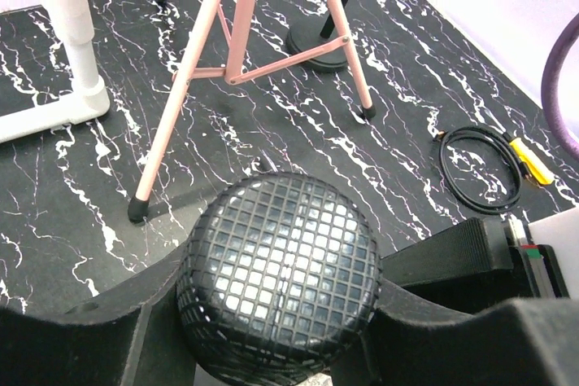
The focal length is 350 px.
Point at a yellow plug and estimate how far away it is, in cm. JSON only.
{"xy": [544, 175], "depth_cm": 53.2}
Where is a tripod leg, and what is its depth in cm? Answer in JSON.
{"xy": [137, 212], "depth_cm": 37.0}
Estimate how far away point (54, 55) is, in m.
0.453
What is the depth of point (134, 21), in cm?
50.8
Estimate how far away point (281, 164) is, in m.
0.454
